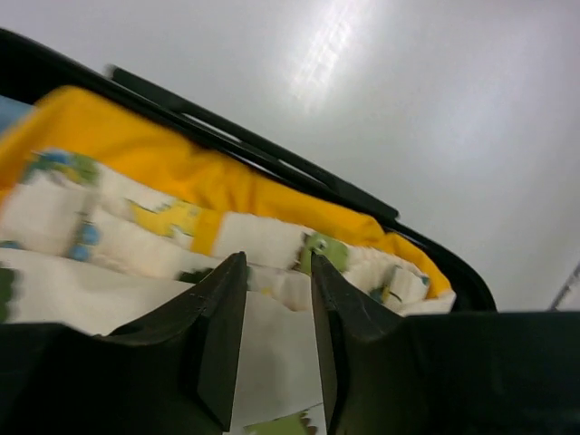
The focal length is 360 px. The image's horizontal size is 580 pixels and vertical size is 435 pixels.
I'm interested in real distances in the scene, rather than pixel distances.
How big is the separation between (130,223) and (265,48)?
202 millimetres

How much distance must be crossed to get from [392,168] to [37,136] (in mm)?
266

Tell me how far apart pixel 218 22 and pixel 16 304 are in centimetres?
25.9

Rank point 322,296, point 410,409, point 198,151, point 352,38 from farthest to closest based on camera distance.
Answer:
point 352,38, point 198,151, point 322,296, point 410,409

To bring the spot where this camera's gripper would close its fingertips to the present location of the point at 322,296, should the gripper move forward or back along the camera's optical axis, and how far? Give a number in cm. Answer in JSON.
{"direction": "back", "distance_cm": 4.3}

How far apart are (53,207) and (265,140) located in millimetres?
129

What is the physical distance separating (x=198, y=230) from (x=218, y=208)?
0.020 m

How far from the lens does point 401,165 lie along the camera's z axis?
32.5 cm

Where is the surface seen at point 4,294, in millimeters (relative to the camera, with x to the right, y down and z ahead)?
(-123, 33, 150)

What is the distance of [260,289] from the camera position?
0.593 ft

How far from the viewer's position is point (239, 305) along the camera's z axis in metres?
0.141

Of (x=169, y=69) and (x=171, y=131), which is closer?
(x=171, y=131)

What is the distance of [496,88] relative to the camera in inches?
12.32

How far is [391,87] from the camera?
0.312 meters

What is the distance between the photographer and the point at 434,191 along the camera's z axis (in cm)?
33.0

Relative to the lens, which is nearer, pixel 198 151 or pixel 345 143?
pixel 198 151

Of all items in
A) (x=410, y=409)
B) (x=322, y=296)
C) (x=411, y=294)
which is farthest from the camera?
(x=411, y=294)

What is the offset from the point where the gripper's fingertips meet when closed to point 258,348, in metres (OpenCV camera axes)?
(-0.009, 0.041, 0.014)

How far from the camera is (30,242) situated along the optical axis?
164 mm

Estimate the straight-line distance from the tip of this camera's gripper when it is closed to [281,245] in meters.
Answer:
0.047

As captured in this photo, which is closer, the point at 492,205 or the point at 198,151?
the point at 198,151

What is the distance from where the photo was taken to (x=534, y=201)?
0.333 metres

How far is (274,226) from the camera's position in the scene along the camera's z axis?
0.199 m

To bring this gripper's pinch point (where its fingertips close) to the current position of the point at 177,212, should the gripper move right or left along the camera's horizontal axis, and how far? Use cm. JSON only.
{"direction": "left", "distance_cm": 5.7}

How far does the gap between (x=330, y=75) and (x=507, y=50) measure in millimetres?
157

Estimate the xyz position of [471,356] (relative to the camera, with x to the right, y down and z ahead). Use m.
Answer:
(0.016, 0.012, 0.032)

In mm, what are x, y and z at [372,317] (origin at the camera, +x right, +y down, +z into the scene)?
(18, 23, 80)
